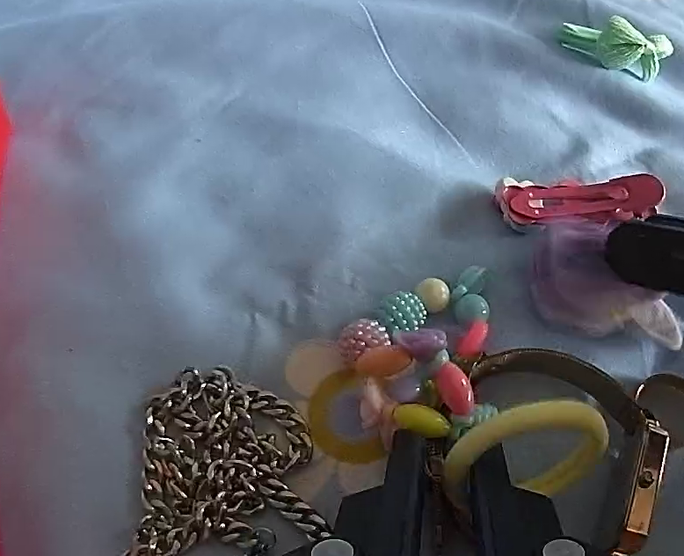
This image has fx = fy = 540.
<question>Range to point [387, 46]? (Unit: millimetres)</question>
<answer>203 mm</answer>
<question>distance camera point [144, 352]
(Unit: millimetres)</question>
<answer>141 mm</answer>
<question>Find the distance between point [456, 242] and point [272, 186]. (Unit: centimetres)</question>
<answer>6.0 cm</answer>
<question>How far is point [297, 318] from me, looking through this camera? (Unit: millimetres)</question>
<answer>149 mm</answer>
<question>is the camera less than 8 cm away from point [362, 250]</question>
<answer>No</answer>
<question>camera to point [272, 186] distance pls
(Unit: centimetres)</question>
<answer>17.0 cm</answer>
